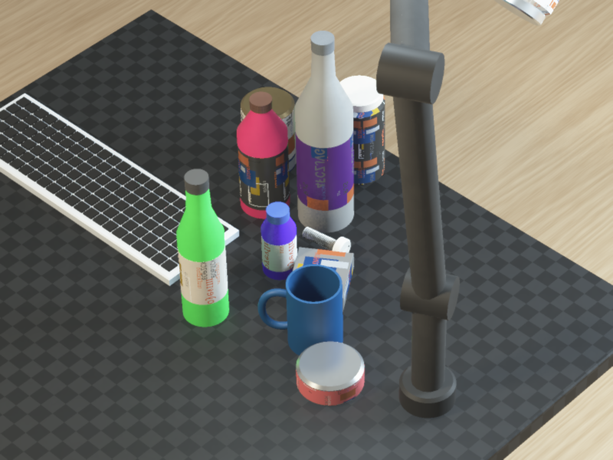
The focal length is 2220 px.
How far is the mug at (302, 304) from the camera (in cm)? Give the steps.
True size: about 9.4 cm
Edges: (292, 271), (314, 343)
Size in pixels = sqrt((314 - 292)^2 + (343 - 271)^2) = 75 px
Depth = focal length * true size / size in pixels = 2220 * 9.4 / 75 = 278.2 cm
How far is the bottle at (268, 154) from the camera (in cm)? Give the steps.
True size: about 6.7 cm
Edges: (237, 156), (288, 154)
Size in pixels = sqrt((288 - 237)^2 + (156 - 154)^2) = 51 px
Depth = focal length * true size / size in pixels = 2220 * 6.7 / 51 = 291.6 cm
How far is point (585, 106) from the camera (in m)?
4.190
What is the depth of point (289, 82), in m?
4.260
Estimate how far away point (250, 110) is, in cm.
300.3
